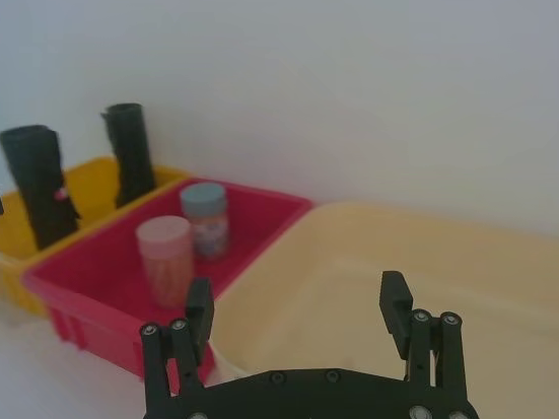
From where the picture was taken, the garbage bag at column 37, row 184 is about 40 cm away.
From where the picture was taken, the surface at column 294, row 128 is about 44 cm away.
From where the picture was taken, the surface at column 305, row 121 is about 43 cm away.
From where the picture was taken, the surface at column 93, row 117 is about 59 cm away.
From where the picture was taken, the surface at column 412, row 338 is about 14 cm away.
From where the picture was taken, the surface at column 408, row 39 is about 35 cm away.
